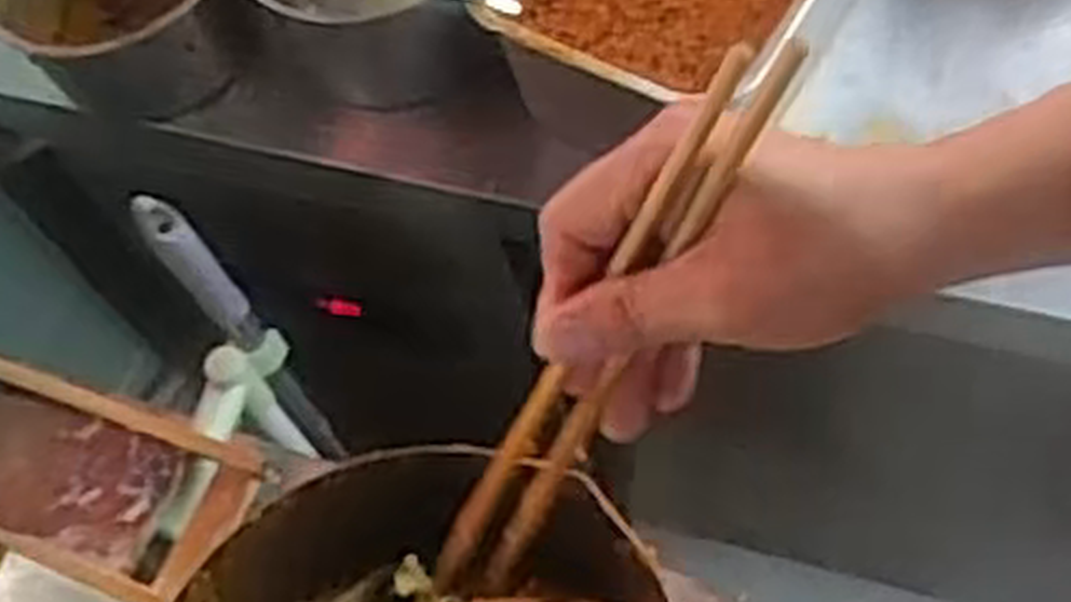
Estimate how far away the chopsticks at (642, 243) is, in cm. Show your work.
Edges: (793, 41), (481, 582)
Real size ≈ 21.1 cm
Size in pixels = √((793 - 481)² + (582 - 41)²) = 625 px
Focal length ≈ 1410 px
Distance from the camera = focal length · real size / size in pixels = 1410 · 21.1 / 625 = 47.6 cm
